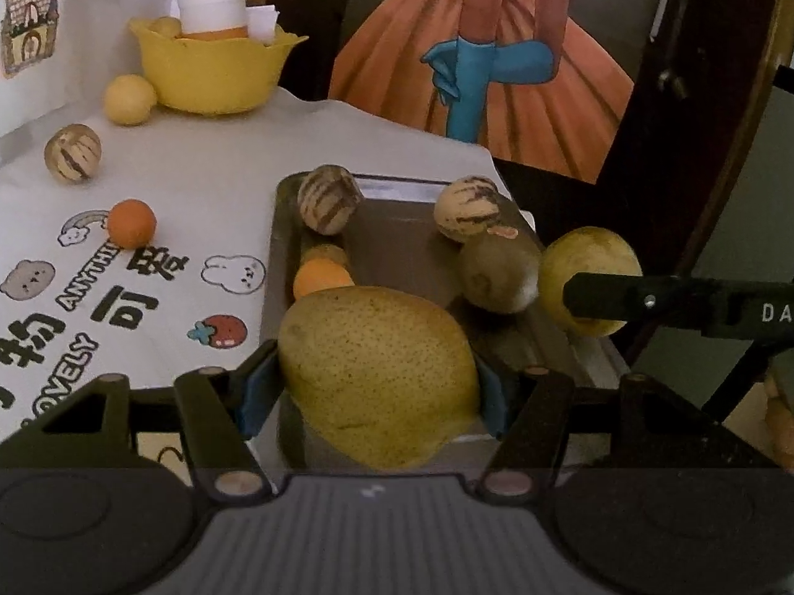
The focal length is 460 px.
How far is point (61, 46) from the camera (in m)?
0.345
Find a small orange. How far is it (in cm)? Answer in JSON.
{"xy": [319, 274], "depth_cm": 24.5}
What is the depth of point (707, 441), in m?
0.059
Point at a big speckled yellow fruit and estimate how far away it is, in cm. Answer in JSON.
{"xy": [377, 367], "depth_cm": 11.5}
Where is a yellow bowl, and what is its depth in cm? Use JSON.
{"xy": [226, 77], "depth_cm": 45.6}
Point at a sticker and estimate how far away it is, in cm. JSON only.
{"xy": [240, 274], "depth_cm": 27.5}
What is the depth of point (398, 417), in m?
0.112
